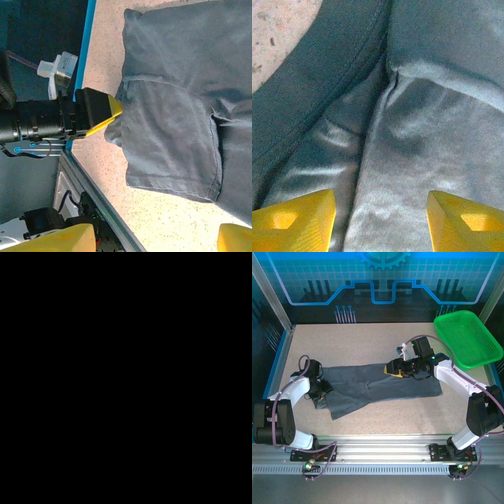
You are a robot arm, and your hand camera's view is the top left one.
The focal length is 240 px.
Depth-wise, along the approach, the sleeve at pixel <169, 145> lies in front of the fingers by 10 inches.
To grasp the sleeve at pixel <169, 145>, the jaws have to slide right.
